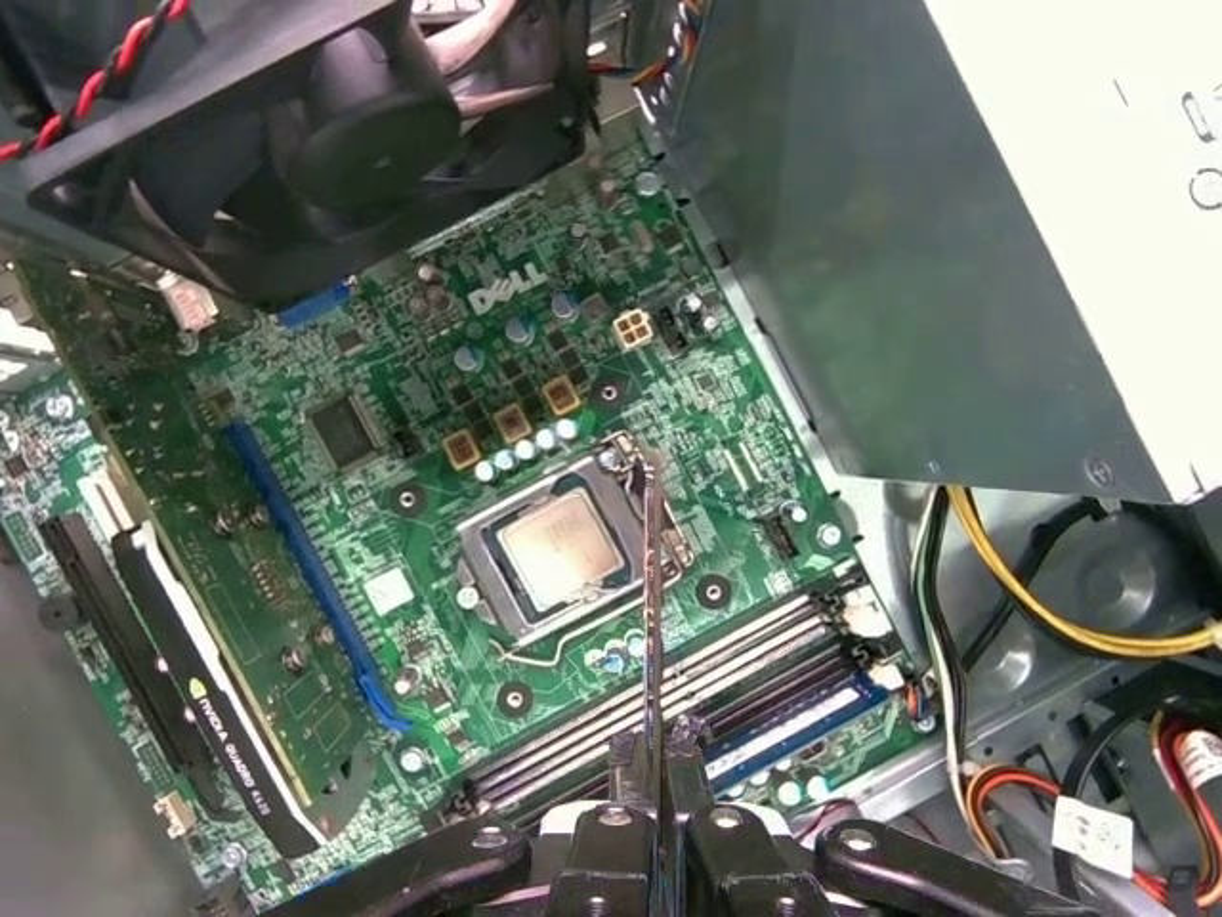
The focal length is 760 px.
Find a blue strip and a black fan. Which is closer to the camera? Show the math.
Blue strip: at (239, 434), depth ≈ 23.8 cm
Black fan: at (325, 134), depth ≈ 13.7 cm
Depths: 13.7 < 23.8
Closer: black fan
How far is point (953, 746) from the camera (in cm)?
24.8
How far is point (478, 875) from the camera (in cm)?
9.3
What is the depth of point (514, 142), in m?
0.185
